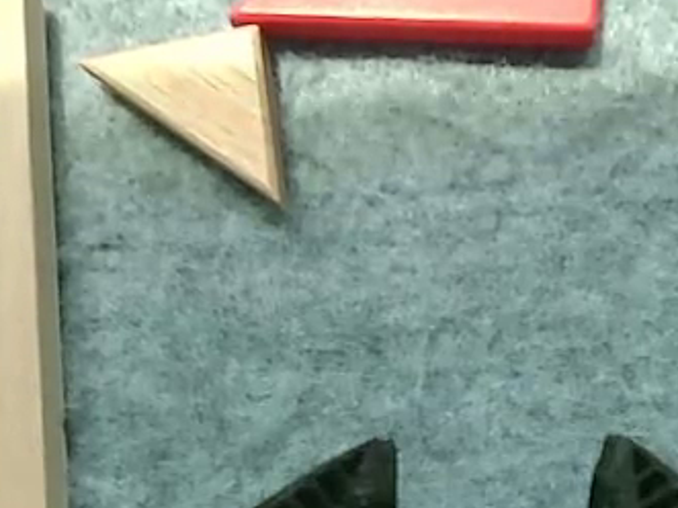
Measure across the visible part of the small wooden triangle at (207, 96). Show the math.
Actual span ≈ 2.4 cm
Opposite edges: (181, 136), (253, 27)
Span in pixels = √((253 − 181)² + (136 − 27)²) = 131 px
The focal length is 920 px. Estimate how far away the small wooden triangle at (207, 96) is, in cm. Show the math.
Depth = focal length × actual span / span in pixels = 920 × 2.4 / 131 = 16.9 cm
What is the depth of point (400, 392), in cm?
16.8
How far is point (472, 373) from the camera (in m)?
0.17
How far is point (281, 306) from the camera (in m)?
0.17
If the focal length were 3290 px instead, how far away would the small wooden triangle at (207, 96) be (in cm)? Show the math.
Depth = focal length × actual span / span in pixels = 3290 × 2.4 / 131 = 60.3 cm
